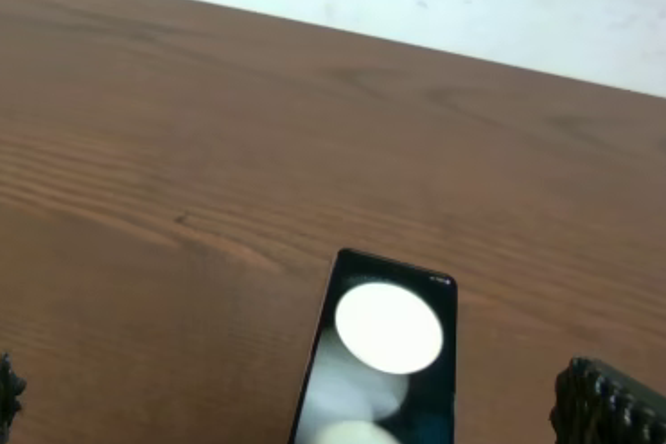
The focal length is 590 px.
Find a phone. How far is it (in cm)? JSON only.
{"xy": [370, 435], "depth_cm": 24.9}
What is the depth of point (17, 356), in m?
0.263
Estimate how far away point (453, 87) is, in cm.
53.4
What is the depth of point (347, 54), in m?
0.556
